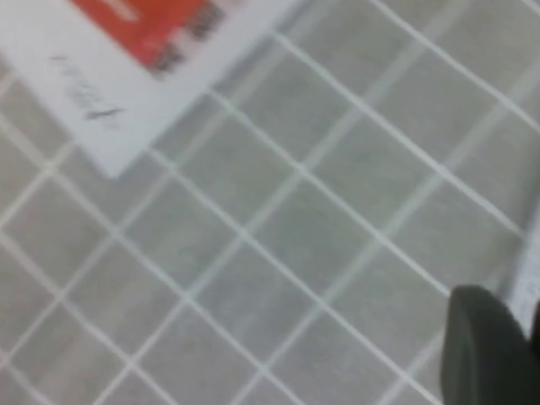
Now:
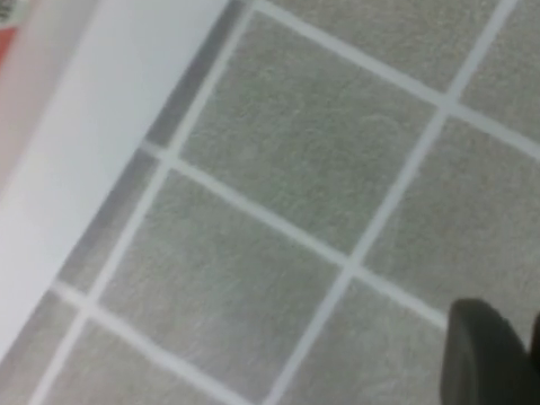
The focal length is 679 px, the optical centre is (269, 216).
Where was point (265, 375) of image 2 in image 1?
[363, 86]
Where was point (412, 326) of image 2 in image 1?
[440, 70]
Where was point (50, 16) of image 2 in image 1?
out of view
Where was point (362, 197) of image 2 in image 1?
[427, 8]
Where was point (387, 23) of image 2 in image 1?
out of view
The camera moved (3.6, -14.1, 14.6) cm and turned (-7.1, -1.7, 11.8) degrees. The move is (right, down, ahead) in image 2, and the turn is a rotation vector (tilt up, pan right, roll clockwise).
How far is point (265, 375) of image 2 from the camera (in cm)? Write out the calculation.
Same point in image 1: (363, 86)
Lens distortion: small
Without the rotation = (363, 86) rotated by (7.1, 1.7, -11.8) degrees = (348, -23)
Parallax in y = -23 - 375 = -398 px
Pixels from centre = -23 - 216 = -239 px
Depth = (focal length · move down - pixels from centre · move ahead) / parallax = (679 · (-14.1) - (-239) · 14.6) / (-398) = (-9573.9 - (-3489.4)) / (-398) = -6084.5 / (-398) = 15.3 cm
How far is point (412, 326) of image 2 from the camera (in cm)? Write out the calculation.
Same point in image 1: (440, 70)
Lens distortion: small
Without the rotation = (440, 70) rotated by (7.1, 1.7, -11.8) degrees = (425, -58)
Parallax in y = -58 - 326 = -384 px
Pixels from centre = -58 - 216 = -274 px
Depth = (focal length · move down - pixels from centre · move ahead) / parallax = (679 · (-14.1) - (-274) · 14.6) / (-384) = (-9573.9 - (-4000.4)) / (-384) = -5573.5 / (-384) = 14.5 cm
